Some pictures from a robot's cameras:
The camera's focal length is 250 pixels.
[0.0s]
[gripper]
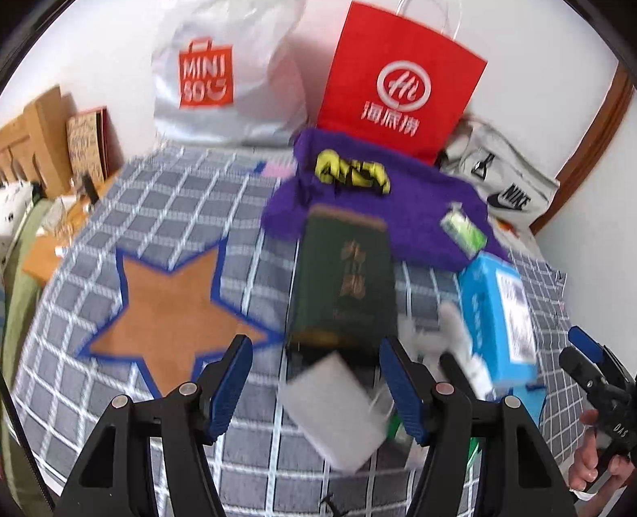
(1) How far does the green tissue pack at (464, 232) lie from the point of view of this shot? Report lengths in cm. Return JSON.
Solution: {"value_cm": 32.8}
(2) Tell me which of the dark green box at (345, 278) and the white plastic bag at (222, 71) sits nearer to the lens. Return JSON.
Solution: {"value": "dark green box"}
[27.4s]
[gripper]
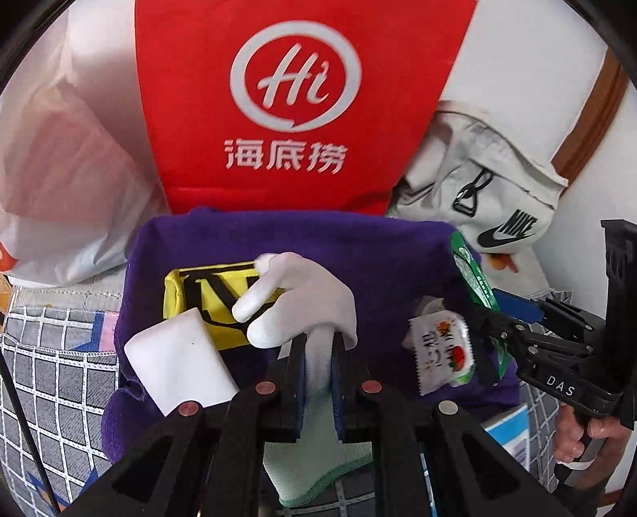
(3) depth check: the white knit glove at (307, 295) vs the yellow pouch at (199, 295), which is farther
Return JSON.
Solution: {"value": "yellow pouch"}
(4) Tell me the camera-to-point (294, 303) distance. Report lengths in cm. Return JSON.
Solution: {"value_cm": 12.0}
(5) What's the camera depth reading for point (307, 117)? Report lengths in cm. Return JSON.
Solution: {"value_cm": 15.9}
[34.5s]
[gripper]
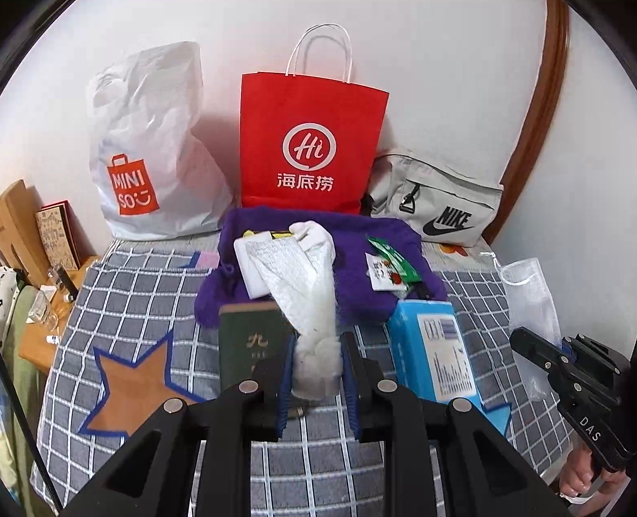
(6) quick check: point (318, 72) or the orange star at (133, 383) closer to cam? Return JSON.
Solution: {"value": "orange star at (133, 383)"}
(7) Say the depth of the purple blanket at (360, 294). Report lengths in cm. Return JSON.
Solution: {"value_cm": 36.5}
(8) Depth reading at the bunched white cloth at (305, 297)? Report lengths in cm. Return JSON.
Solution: {"value_cm": 12.2}
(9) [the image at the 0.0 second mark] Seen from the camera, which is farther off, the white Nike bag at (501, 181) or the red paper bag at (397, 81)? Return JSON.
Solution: {"value": "white Nike bag"}
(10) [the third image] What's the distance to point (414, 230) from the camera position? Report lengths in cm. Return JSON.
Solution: {"value_cm": 48.9}
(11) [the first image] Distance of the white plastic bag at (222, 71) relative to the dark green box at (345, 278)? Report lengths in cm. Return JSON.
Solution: {"value_cm": 28.7}
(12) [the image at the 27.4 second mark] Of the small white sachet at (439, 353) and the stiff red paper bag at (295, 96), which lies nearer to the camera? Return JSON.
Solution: {"value": "stiff red paper bag"}
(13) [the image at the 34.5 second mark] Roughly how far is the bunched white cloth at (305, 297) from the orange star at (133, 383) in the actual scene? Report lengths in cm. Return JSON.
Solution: {"value_cm": 26.3}
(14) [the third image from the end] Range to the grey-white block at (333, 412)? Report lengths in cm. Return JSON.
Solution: {"value_cm": 16.0}
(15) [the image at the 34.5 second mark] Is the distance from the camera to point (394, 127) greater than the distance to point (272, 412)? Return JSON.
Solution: {"value": true}
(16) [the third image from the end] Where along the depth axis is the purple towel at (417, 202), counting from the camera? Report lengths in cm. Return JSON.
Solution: {"value_cm": 37.3}
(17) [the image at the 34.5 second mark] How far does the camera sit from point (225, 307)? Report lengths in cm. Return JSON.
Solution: {"value_cm": 25.0}
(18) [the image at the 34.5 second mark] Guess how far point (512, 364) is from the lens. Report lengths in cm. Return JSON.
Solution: {"value_cm": 30.5}
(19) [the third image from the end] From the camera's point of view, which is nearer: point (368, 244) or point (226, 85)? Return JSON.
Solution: {"value": "point (368, 244)"}
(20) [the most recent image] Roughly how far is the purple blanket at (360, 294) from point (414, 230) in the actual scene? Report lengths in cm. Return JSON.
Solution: {"value_cm": 21.6}
